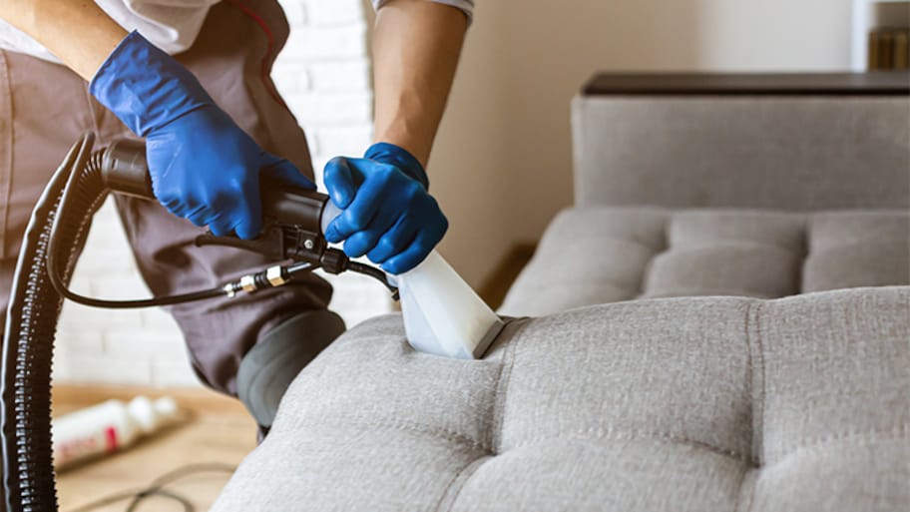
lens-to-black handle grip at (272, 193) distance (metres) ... 1.38
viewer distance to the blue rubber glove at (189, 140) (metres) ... 1.37
